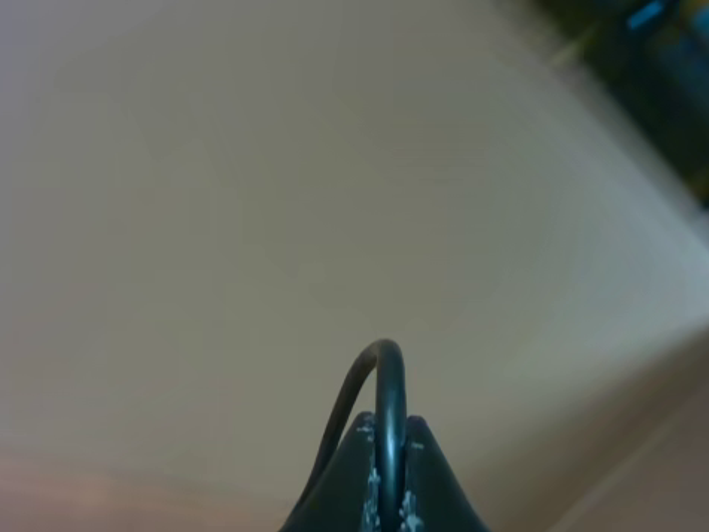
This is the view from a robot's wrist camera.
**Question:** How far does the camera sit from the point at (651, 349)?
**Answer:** 83.9 cm.

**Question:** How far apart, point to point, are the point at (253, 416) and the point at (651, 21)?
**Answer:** 251.1 cm.

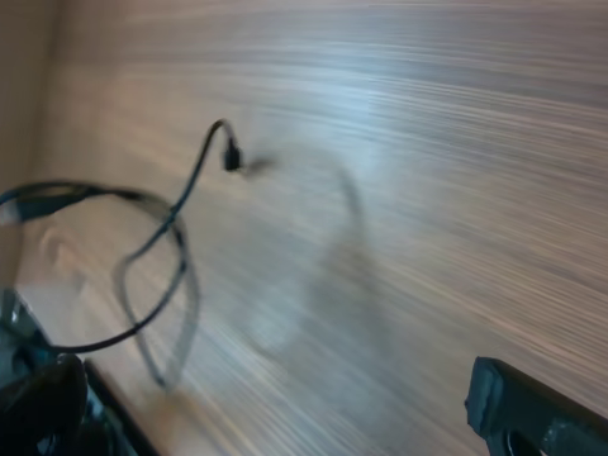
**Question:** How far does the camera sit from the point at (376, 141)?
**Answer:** 33.6 cm.

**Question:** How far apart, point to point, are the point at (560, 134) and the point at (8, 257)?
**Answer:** 102.9 cm.

